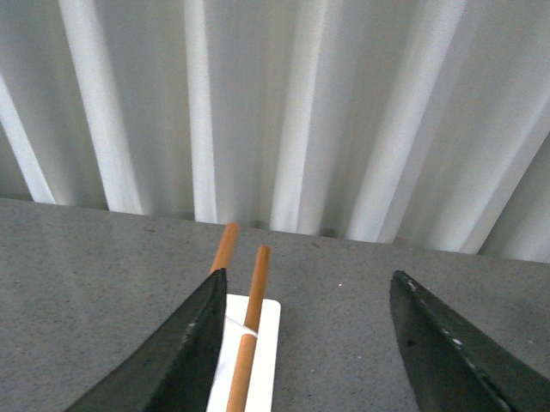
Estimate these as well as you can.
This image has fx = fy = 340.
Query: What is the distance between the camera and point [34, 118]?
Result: 52.9cm
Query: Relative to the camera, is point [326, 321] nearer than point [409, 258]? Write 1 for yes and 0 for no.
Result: 1
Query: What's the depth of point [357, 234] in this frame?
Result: 61.1cm
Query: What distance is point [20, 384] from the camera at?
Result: 35.8cm
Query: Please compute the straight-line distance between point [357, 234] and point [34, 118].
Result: 56.0cm
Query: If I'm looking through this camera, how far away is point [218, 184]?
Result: 56.1cm
